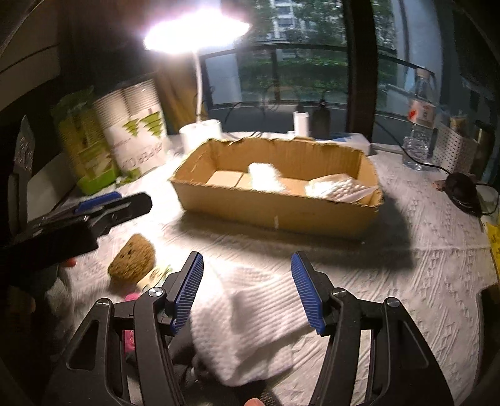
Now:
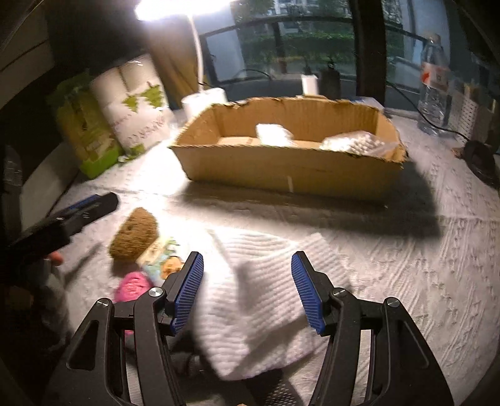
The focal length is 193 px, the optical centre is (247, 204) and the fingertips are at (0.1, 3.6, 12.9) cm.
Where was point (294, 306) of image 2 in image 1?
[276, 328]
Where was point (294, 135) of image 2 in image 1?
[283, 174]
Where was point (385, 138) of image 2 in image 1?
[365, 182]
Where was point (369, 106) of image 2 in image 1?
[354, 148]
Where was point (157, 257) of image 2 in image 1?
[156, 282]
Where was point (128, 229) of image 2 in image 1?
[128, 254]
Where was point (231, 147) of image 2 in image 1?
[226, 189]
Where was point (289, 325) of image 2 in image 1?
[272, 343]
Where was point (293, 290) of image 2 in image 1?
[275, 314]
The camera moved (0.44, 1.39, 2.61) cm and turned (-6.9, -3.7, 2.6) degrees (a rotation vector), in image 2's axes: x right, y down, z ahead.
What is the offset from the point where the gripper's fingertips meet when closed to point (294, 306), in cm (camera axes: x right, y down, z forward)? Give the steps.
Same point in image 1: (276, 328)
Lens distortion: too large to triangulate
Estimated depth ≈ 12.0 cm
Right of the camera ≈ 3.3 cm
Down from the camera ≈ 7.2 cm
Offset = (right, down, depth) − fingertips = (3.3, 7.2, 12.0) − (0.1, 3.6, 12.9) = (3.2, 3.6, -0.9) cm
Between the fingers? no
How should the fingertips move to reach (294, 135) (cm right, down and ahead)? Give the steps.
Same point in image 1: (283, 174)
Lens distortion: too large to triangulate
Estimated depth ≈ 27.5 cm
Right of the camera ≈ 7.2 cm
Down from the camera ≈ -10.5 cm
Offset = (right, down, depth) − fingertips = (7.2, -10.5, 27.5) − (0.1, 3.6, 12.9) = (7.1, -14.1, 14.6) cm
Between the fingers? no
